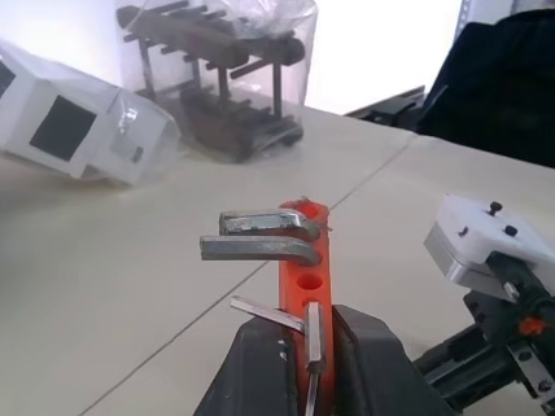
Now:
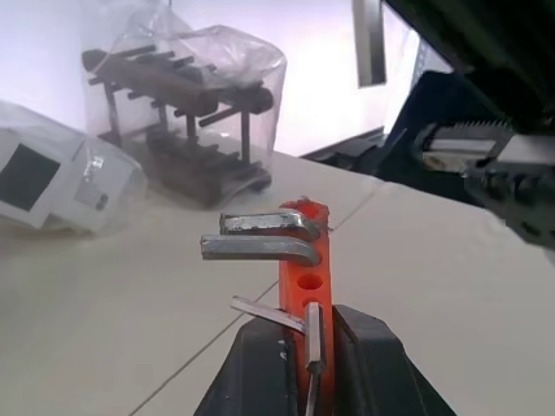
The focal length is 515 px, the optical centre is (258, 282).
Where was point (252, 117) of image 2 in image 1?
[283, 69]
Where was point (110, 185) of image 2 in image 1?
[145, 138]
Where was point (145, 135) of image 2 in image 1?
[179, 92]
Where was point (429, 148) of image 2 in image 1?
moved
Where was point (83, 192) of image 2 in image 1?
[119, 144]
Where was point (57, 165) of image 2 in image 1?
[94, 116]
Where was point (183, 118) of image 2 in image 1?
[215, 71]
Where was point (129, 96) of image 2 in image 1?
[162, 51]
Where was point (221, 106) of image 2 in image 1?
[252, 58]
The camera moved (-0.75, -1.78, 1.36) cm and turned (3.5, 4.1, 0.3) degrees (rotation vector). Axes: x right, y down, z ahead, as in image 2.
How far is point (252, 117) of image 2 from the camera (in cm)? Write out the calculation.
Same point in image 1: (283, 69)
Lens distortion: small
Corrected for the turn = (283, 69) rotated by (-3.5, -4.1, -0.3) degrees = (245, 105)
Disparity in y = 105 - 117 = -12 px
Pixels from centre = 105 - 282 = -177 px
Depth = (focal length * move down - pixels from centre * move ahead) / disparity = (515 * (-1.78) - (-177) * 1.36) / (-12) = (-916.7 - (-240.72)) / (-12) = -675.98 / (-12) = 56.3 cm
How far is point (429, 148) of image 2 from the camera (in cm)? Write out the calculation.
Same point in image 1: it moved, so can't triangulate
Depth ~ 14.7 cm
